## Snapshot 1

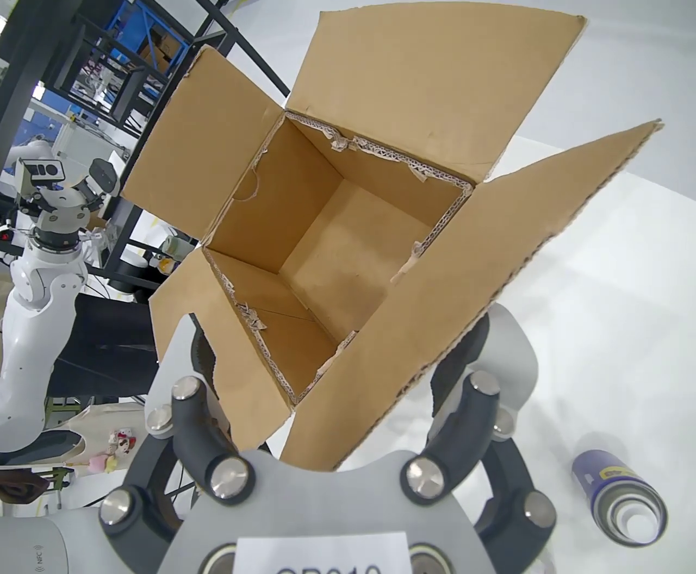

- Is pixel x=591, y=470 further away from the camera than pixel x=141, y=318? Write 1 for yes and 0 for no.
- 0
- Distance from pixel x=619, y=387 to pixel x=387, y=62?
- 37.6 cm.
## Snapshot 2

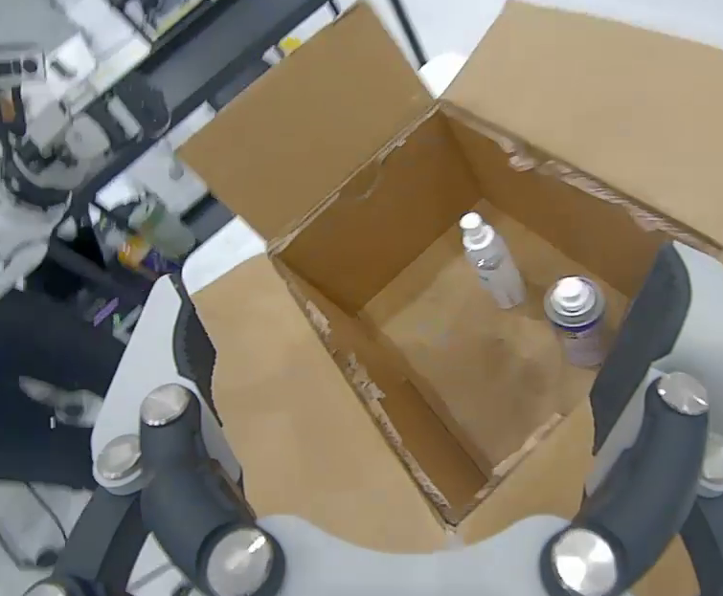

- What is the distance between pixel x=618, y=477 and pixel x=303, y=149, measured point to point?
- 41.8 cm.
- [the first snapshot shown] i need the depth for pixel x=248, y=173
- 39.8 cm.
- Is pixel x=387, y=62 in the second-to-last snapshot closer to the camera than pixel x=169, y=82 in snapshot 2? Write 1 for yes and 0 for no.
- 1
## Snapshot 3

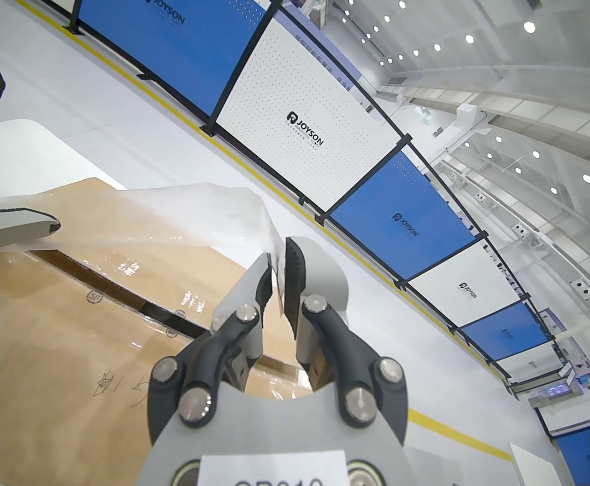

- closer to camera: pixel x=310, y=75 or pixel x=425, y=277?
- Pixel x=310, y=75.
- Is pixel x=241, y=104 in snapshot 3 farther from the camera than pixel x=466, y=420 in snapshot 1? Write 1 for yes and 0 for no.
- 1
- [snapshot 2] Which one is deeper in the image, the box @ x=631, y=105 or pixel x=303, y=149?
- Pixel x=303, y=149.
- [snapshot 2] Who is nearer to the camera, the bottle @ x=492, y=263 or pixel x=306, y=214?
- The bottle @ x=492, y=263.
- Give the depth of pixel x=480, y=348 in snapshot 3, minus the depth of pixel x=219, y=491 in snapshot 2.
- 324.1 cm.
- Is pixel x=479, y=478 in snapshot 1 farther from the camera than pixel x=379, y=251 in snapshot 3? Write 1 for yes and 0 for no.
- 0
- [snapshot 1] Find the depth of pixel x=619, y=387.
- 22.3 cm.
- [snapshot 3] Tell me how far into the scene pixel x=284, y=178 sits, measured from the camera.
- 242.5 cm.
